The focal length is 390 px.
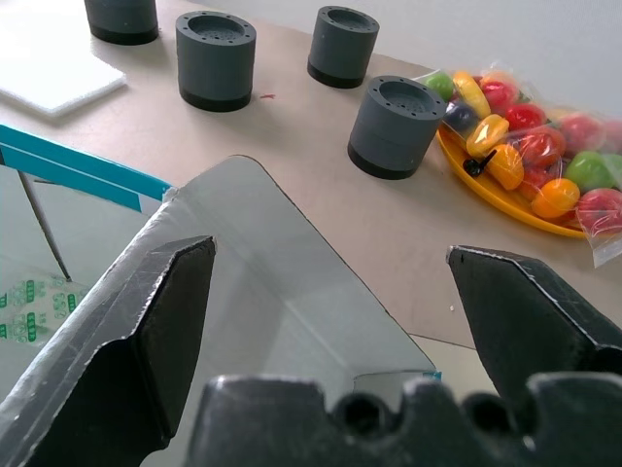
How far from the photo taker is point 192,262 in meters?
0.084

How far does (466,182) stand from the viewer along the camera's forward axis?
15.87 inches

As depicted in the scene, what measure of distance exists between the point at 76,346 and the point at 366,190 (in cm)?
33.1

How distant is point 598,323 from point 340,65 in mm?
471

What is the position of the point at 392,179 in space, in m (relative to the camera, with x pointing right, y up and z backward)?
(0.087, 0.053, -0.388)

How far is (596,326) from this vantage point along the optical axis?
0.060 meters

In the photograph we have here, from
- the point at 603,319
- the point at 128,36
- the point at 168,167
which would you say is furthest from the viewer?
the point at 128,36

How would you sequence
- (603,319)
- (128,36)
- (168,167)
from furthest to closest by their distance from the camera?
(128,36) → (168,167) → (603,319)

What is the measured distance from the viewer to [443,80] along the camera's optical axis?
17.46 inches

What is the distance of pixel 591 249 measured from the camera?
1.214 ft

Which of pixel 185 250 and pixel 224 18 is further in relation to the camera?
pixel 224 18

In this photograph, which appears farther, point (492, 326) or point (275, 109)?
point (275, 109)

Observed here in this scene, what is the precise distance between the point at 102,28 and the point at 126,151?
21.4 centimetres

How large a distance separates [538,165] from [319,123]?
23.4cm

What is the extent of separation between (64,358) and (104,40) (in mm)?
510

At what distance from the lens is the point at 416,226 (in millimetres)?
347

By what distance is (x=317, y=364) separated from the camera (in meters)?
0.191

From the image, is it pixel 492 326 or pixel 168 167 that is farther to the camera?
pixel 168 167

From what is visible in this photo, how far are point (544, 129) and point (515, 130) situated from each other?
2.7cm

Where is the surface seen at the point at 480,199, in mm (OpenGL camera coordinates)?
(180, 34, -395)

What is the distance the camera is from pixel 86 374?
52 mm

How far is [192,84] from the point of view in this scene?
0.385m

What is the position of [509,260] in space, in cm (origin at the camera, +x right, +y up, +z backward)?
(4.1, -0.6, -7.8)
